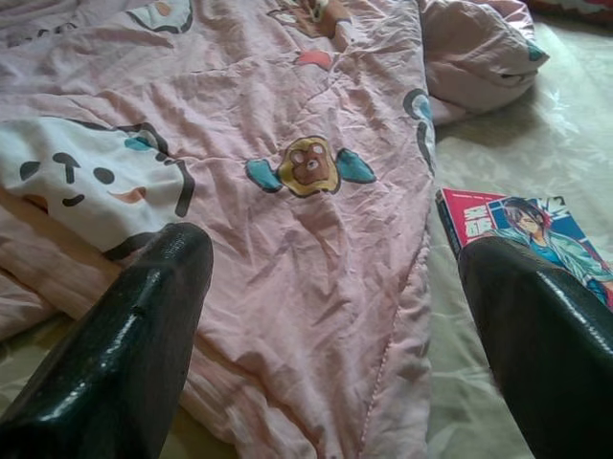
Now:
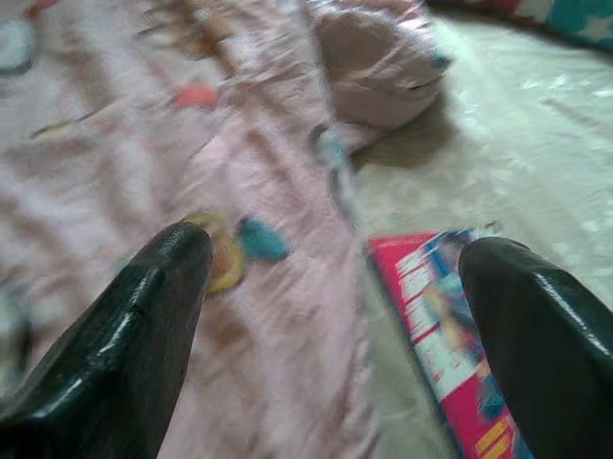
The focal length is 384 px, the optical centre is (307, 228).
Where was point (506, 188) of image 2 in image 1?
[581, 175]
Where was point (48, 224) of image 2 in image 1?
[202, 128]
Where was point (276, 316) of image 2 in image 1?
[360, 218]
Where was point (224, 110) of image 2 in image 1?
[336, 73]
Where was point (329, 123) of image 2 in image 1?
[423, 90]
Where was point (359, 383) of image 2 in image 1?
[419, 271]
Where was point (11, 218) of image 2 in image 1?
[177, 122]
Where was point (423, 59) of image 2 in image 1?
[520, 50]
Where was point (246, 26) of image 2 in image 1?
[360, 15]
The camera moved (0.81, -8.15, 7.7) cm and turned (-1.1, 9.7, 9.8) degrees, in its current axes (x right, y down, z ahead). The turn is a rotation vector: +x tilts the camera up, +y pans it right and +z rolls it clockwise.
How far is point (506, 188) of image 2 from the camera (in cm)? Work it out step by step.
Same point in image 1: (581, 175)
Lens distortion: small
Corrected for the turn = (581, 175) rotated by (1.1, -9.7, -9.8) degrees = (482, 136)
Disparity in y = 136 - 188 = -52 px
Pixels from centre = 136 - 228 = -92 px
Depth = (focal length * move down - pixels from centre * move ahead) / disparity = (384 * (-8.15) - (-92) * 7.7) / (-52) = (-3129.6 - (-708.4)) / (-52) = -2421.2 / (-52) = 46.6 cm
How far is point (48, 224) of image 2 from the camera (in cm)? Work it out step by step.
Same point in image 1: (202, 128)
Lens distortion: small
Corrected for the turn = (202, 128) rotated by (1.1, -9.7, -9.8) degrees = (110, 140)
Disparity in y = 140 - 224 = -84 px
Pixels from centre = 140 - 228 = -88 px
Depth = (focal length * move down - pixels from centre * move ahead) / disparity = (384 * (-8.15) - (-88) * 7.7) / (-84) = (-3129.6 - (-677.6)) / (-84) = -2452 / (-84) = 29.2 cm
